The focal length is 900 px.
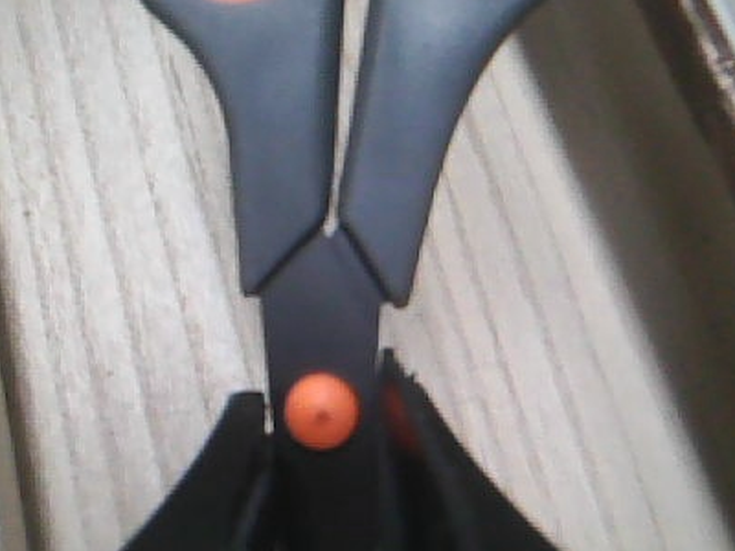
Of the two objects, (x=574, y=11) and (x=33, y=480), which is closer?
(x=33, y=480)

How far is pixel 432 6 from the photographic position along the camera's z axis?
0.089 m

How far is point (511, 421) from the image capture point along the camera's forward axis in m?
0.230

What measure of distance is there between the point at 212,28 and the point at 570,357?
6.68 inches

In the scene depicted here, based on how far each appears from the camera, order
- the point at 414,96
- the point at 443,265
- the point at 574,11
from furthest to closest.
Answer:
the point at 574,11 > the point at 443,265 > the point at 414,96

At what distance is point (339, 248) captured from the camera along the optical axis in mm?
97

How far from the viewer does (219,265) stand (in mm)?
222

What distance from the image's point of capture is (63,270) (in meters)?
0.213

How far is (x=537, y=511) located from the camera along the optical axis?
0.741ft

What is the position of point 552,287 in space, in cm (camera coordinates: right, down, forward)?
(4.9, 0.3, 24.4)

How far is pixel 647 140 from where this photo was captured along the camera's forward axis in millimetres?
263

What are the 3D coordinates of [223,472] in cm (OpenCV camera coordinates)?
(-1.5, 2.0, 9.2)

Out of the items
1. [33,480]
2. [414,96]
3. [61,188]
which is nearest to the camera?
[414,96]

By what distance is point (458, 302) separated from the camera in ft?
0.775

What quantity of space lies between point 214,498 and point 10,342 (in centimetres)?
13.5

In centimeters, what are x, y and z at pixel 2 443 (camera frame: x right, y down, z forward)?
(-7.4, 3.4, 18.4)

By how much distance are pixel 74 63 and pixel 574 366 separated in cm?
15.1

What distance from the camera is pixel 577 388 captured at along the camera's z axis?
9.35 inches

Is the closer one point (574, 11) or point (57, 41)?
point (57, 41)

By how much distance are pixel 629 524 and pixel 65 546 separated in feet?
0.435

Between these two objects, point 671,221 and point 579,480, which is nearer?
point 579,480

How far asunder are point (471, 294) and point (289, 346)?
0.464 feet

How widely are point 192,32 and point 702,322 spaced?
0.196 meters
